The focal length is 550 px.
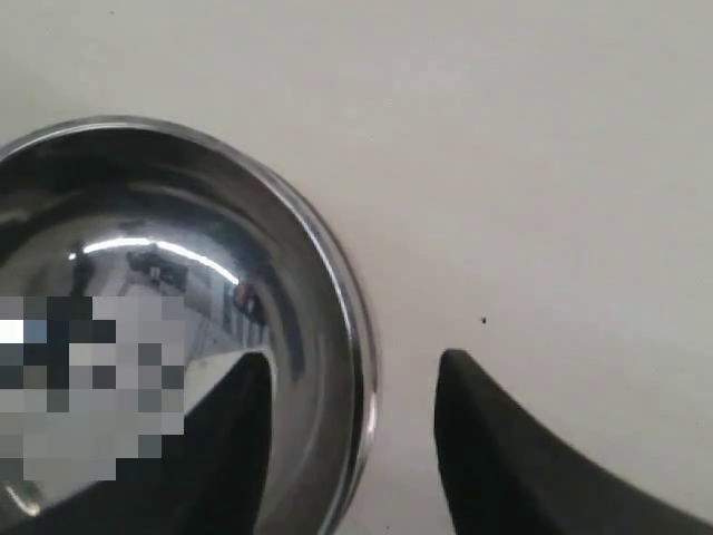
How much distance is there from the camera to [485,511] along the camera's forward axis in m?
0.084

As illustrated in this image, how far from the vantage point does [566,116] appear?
0.206 m

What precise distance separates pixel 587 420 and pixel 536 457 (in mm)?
132

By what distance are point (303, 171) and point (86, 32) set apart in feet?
0.397

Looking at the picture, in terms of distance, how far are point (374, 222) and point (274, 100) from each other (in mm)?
67

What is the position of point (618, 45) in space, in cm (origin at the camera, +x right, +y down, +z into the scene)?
(9.8, -7.4, 20.6)

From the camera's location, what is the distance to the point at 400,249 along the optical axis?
0.211m

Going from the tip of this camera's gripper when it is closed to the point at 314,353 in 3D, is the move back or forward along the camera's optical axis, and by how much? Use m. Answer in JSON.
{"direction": "forward", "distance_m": 0.083}

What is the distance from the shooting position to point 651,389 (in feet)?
0.623

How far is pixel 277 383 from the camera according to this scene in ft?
0.682

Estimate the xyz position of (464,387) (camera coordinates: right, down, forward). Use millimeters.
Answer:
(19, 25, 98)

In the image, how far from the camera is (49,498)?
0.718ft

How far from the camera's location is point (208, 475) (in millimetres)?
71

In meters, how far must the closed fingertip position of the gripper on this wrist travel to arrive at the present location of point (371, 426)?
0.092

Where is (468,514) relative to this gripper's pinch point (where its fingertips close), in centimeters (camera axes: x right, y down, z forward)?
(2.0, 1.4, -2.6)

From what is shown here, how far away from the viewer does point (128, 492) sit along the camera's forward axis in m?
0.067

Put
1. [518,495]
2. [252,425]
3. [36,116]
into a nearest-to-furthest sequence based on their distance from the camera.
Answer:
1. [518,495]
2. [252,425]
3. [36,116]

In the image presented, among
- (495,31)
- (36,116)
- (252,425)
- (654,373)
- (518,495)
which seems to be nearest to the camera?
(518,495)

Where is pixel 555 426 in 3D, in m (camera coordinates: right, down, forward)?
(0.070, 0.063, 0.194)

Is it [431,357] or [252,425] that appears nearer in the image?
[252,425]

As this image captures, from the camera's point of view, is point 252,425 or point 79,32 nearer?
point 252,425

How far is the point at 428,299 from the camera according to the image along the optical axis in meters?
0.207

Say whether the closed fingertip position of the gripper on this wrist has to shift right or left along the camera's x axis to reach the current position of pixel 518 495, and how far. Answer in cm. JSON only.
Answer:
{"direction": "right", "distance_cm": 2.1}

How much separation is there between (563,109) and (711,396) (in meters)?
0.112

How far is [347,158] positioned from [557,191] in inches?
3.18

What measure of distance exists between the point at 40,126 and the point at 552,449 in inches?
9.83

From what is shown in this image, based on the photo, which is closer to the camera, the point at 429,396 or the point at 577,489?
the point at 577,489
